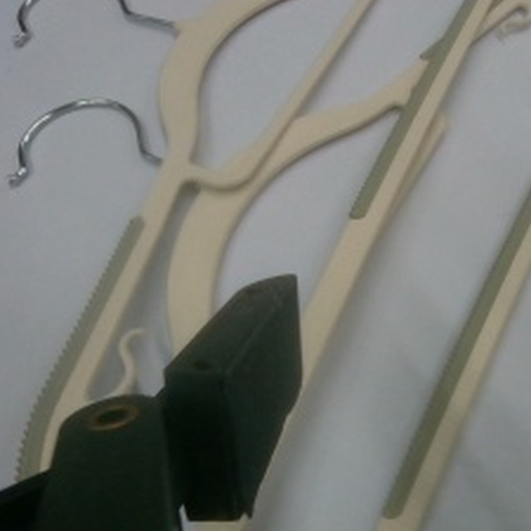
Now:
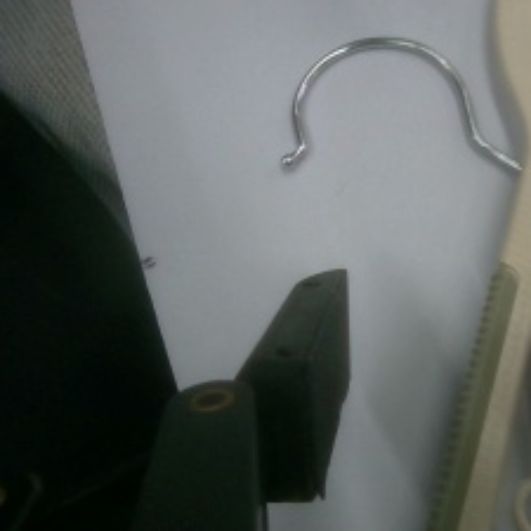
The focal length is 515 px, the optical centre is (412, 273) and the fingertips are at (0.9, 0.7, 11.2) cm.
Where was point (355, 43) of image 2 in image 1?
[69, 105]
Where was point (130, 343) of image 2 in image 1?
out of view
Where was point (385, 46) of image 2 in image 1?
[90, 105]
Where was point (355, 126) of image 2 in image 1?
[64, 155]
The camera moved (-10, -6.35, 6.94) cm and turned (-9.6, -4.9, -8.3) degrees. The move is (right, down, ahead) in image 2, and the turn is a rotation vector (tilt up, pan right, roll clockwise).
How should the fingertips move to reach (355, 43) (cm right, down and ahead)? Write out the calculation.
Match in image 1: (69, 105)
Lens distortion: small
With the camera's turn undone = (69, 105) rotated by (9.6, 4.9, 8.3) degrees = (140, -33)
Shift in x = 140 - 355 = -215 px
Pixels from centre = 140 - 412 = -272 px
Depth = (focal length · move right - pixels from centre · move ahead) / shift = (515 · (-10) - (-272) · 6.94) / (-215) = (-5150 - (-1887.68)) / (-215) = -3262.32 / (-215) = 15.2 cm
Right of the camera = (x - centre x) · depth / focal length = (355 - 412) · 15.2 / 515 = -1.7 cm
Down from the camera = (y - centre y) · depth / focal length = (43 - 273) · 15.2 / 515 = -6.8 cm
Offset = (right, down, depth) - fingertips = (-1.7, -6.8, 15.2) - (0.9, 0.7, 11.2) = (-2.6, -7.5, 4.0) cm
Is that point where the fingertips would close? no
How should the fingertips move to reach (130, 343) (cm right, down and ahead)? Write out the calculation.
Match in image 1: out of view, so can't triangulate
Depth by eye ≈ 12.7 cm
Right of the camera = (x - centre x) · depth / focal length = (130 - 412) · 12.7 / 515 = -7.0 cm
Down from the camera = (y - centre y) · depth / focal length = (343 - 273) · 12.7 / 515 = 1.7 cm
Offset = (right, down, depth) - fingertips = (-7.0, 1.7, 12.7) - (0.9, 0.7, 11.2) = (-7.9, 1.0, 1.5) cm
Is that point where the fingertips would close? no
